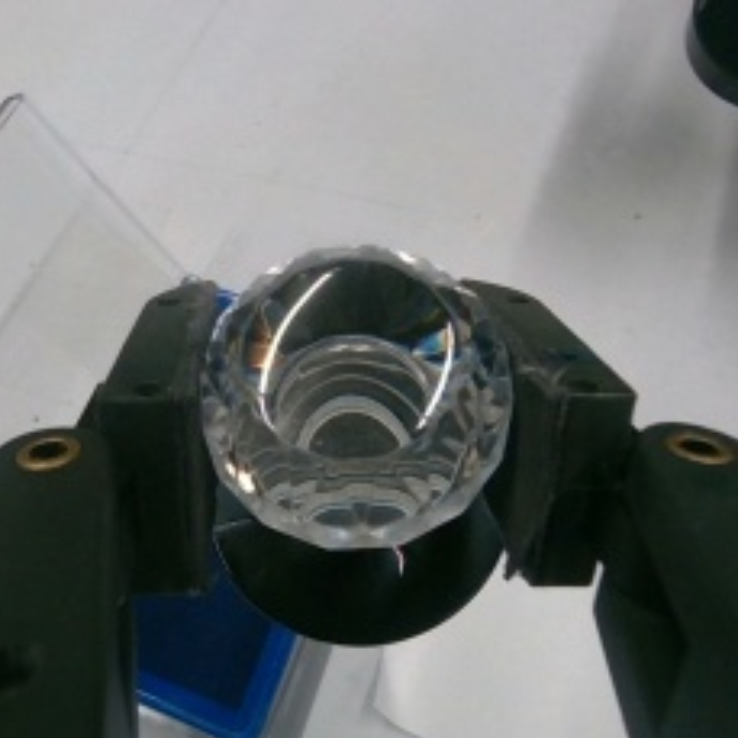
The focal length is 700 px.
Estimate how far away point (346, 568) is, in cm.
10.1
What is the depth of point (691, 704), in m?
0.062
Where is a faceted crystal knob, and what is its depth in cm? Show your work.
Position in the image: (352, 381)
Edge pixels: (357, 249), (357, 546)
Size in the image = 546 − 249 = 297 px
True size ≈ 4.1 cm
Depth = focal length × true size / size in the image = 700 × 4.1 / 297 = 9.7 cm
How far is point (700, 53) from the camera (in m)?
0.196
